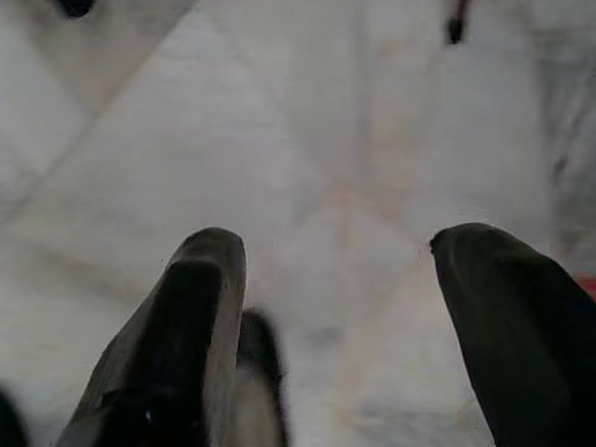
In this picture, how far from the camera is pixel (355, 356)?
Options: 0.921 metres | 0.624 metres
0.624 metres
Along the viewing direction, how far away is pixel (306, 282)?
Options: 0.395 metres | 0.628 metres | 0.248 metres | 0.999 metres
0.628 metres
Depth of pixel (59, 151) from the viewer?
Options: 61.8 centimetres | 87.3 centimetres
61.8 centimetres
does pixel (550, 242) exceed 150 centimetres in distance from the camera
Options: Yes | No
No
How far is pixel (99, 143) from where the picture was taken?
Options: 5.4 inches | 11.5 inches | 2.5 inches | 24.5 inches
24.5 inches
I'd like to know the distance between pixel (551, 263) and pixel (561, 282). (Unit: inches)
0.2 inches.
